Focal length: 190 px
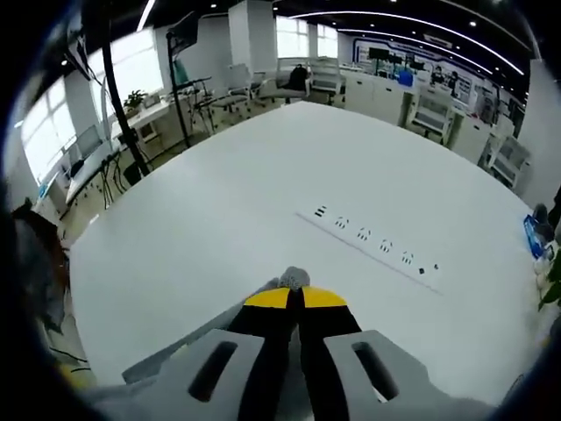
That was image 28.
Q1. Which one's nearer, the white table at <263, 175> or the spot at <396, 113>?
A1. The white table at <263, 175> is nearer the lens.

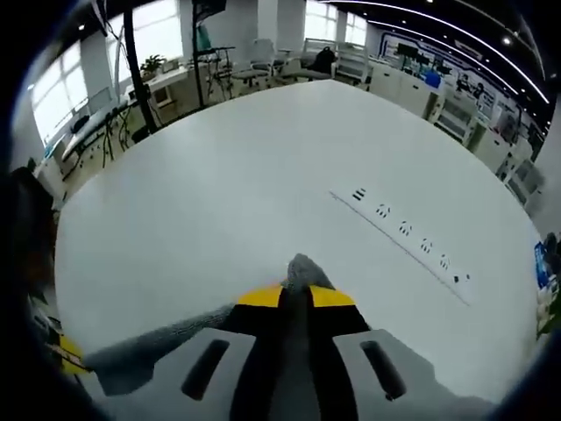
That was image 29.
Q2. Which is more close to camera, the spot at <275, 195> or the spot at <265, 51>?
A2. That would be the spot at <275, 195>.

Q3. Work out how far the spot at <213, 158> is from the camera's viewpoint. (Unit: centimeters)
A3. 30.3 centimeters, roughly.

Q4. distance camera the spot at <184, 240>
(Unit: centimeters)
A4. It's about 20.1 centimeters away.

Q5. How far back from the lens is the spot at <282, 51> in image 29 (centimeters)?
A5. It's about 254.3 centimeters away.

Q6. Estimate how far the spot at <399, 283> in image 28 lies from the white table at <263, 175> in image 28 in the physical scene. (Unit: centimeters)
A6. Somewhere around 33.6 centimeters.

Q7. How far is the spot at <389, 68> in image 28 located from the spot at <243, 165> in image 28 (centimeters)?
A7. ~595.4 centimeters

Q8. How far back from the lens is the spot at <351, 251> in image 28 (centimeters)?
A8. Approximately 26.3 centimeters.

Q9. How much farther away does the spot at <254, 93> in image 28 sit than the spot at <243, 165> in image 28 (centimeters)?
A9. The spot at <254, 93> in image 28 is farther by 257.4 centimeters.

